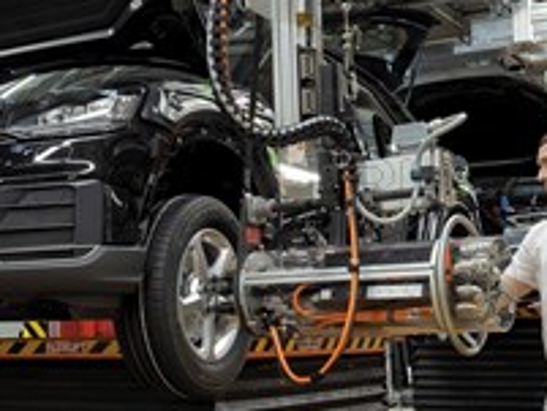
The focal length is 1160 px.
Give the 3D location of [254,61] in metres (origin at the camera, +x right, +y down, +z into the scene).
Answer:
(-0.07, -0.47, 3.85)

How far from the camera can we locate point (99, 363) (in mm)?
4464

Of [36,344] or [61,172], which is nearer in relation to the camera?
[61,172]

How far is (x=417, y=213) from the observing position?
14.0 feet

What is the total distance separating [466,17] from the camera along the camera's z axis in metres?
9.53

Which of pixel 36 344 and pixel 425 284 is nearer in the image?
pixel 425 284

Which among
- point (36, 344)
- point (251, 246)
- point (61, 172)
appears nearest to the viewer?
point (61, 172)

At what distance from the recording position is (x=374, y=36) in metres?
9.31

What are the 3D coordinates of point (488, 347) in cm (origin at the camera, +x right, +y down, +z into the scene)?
(163, 110, 940)

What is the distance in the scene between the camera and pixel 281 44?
4.04 m

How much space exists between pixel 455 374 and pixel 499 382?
33 centimetres

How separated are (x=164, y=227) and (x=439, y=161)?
1305 mm

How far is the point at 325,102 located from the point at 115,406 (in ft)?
4.58

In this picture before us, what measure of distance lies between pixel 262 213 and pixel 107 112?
0.75m

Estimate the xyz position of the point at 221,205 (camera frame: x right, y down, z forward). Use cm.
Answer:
(-16, 0, 352)

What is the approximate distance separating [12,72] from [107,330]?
3.58 ft

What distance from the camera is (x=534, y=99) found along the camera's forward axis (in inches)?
311

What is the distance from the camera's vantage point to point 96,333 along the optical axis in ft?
14.7

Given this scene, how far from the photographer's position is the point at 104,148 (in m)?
3.15

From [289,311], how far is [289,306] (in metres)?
0.02

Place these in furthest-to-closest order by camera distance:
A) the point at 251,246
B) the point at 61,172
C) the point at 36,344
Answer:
the point at 36,344 → the point at 251,246 → the point at 61,172

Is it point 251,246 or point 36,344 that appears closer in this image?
point 251,246

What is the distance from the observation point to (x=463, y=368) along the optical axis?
373 inches
